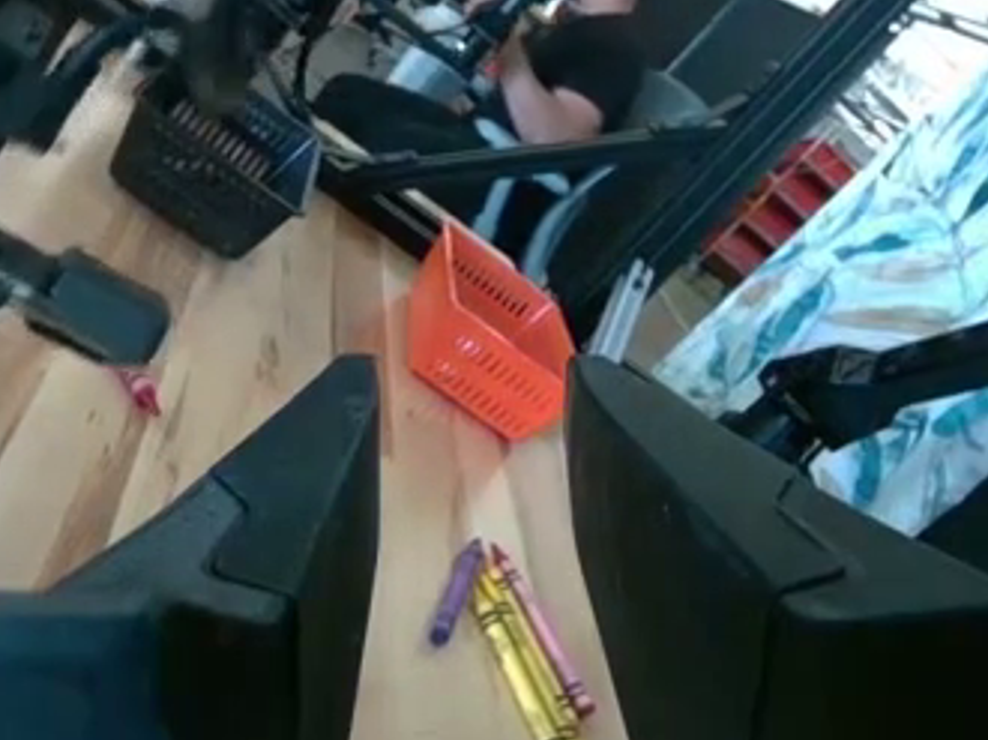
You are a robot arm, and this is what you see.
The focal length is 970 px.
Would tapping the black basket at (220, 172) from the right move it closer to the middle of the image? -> No.
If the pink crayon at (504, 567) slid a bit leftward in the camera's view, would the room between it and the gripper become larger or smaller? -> Smaller.
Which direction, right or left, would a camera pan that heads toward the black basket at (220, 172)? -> Left.
